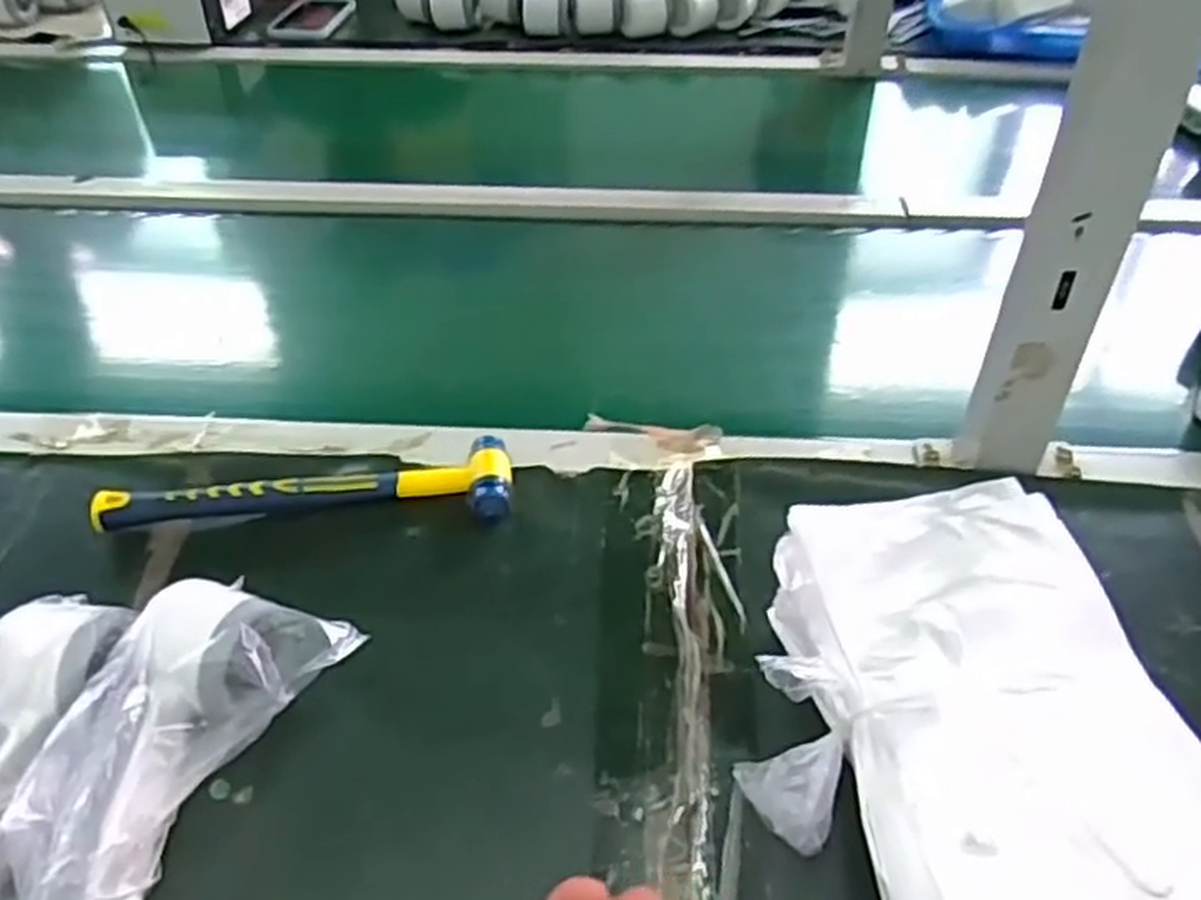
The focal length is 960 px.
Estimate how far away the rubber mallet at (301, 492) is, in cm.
58.4
